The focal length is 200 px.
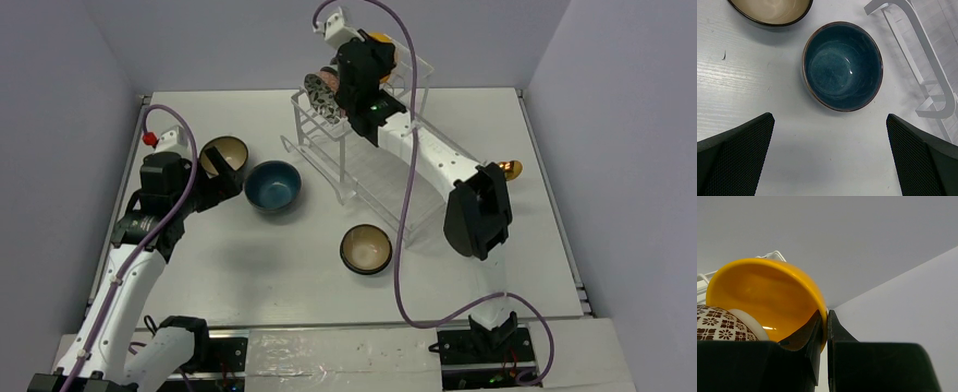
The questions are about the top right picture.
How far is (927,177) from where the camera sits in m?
0.08

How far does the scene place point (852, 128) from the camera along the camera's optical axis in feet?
1.24

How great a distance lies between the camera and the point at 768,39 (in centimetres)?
32.3

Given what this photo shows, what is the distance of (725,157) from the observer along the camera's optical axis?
3.56 inches

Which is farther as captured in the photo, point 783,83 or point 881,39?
point 881,39

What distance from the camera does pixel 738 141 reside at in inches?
3.99

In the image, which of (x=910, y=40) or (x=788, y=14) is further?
(x=910, y=40)

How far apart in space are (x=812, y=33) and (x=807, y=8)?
0.07 metres

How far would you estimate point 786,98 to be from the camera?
0.33 m

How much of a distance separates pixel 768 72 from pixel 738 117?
0.269ft

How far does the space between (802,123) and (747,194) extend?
22.8 centimetres

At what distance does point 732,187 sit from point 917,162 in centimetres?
8.9

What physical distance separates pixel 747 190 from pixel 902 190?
0.289 feet

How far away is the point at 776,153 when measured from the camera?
12.67 inches

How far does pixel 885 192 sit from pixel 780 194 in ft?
0.71

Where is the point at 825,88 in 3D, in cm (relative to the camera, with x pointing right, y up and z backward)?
(-0.3, 1.7, -35.0)

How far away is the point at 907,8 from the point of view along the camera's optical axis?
0.25 metres

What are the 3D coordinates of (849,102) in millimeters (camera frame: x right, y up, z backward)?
(38, -7, -329)

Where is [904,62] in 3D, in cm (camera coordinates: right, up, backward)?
(17.6, 8.1, -43.5)

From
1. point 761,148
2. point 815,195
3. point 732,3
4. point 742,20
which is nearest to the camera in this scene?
point 761,148

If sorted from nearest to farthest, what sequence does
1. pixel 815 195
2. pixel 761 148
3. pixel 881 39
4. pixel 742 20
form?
pixel 761 148, pixel 742 20, pixel 815 195, pixel 881 39

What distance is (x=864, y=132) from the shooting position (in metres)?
0.39

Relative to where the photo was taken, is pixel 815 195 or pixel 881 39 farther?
pixel 881 39
